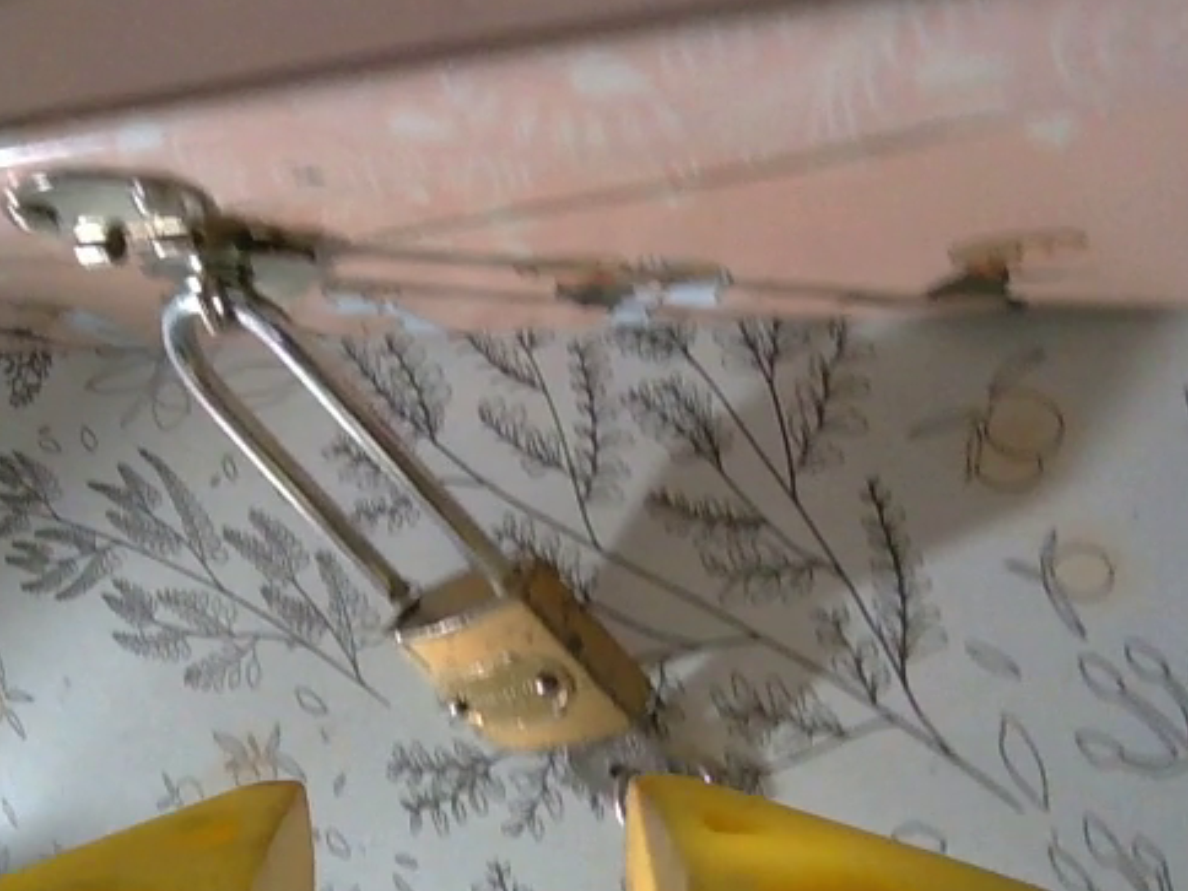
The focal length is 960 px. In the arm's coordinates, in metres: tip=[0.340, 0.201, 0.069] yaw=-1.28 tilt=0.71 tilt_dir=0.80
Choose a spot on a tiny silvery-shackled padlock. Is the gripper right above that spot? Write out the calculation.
Tiny silvery-shackled padlock: pixel (511, 651)
Spot straight below the gripper: (583, 763)
Offset right in the picture: about -0.007 m
Offset up in the picture: about 0.016 m
Picture right, in the arm's axes = (cos(yaw), sin(yaw)) = (cos(-1.28), sin(-1.28)) = (0.287, -0.958)
Picture up, in the arm's axes = (-sin(yaw), cos(yaw)) = (0.958, 0.287)
Move = offset right * picture right + offset up * picture up = -0.007 * (0.287, -0.958) + 0.016 * (0.958, 0.287) = (0.013, 0.011) m
New position = tip + move = (0.340, 0.201) + (0.013, 0.011) = (0.353, 0.212) m
Length of the move = sqrt(0.013^2 + 0.011^2) = 0.017 m
Lined up (within 0.02 m)? 0.017 < 0.02, so yes
